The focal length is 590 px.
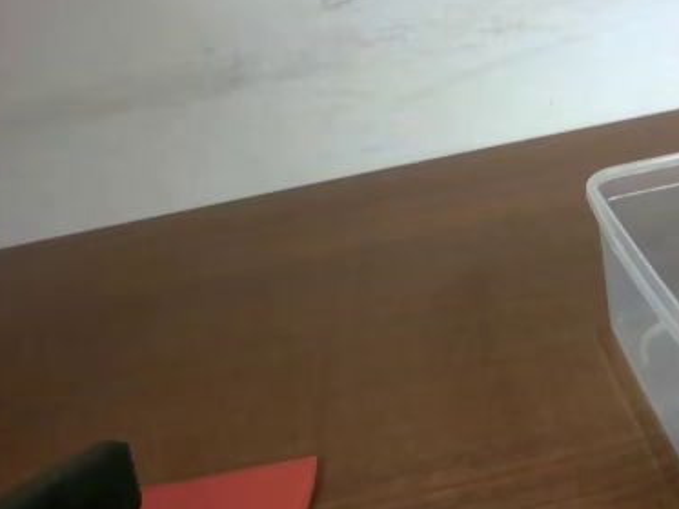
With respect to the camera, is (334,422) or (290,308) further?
(290,308)

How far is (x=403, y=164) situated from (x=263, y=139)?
14.3cm

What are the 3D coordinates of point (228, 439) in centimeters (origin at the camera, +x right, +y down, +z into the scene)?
(-6.2, 10.6, 34.9)

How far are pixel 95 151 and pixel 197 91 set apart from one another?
0.125m

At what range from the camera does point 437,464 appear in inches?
11.46

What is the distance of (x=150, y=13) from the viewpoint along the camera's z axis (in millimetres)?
561

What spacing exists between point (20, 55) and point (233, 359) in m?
0.380

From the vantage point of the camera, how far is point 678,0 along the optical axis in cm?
51.6

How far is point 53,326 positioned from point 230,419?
9.11 inches

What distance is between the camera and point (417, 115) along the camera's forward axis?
58.6 centimetres

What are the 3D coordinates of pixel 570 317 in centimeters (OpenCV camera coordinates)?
(14.4, 3.9, 35.2)

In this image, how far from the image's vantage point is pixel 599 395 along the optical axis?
29.6 cm

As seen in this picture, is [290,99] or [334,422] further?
[290,99]

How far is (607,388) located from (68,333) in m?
0.408

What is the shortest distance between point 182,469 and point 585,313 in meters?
0.252

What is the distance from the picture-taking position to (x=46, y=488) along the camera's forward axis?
80mm

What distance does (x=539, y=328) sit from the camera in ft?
1.155

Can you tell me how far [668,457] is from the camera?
0.255m

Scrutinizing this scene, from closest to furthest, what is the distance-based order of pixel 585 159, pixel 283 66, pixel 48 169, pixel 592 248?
pixel 592 248 → pixel 585 159 → pixel 283 66 → pixel 48 169

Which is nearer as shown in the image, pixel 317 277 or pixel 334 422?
pixel 334 422

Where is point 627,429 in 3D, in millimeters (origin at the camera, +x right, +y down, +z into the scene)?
(141, 87, 273)

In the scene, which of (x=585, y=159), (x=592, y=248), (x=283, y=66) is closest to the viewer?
(x=592, y=248)

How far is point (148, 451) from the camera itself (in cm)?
36.0
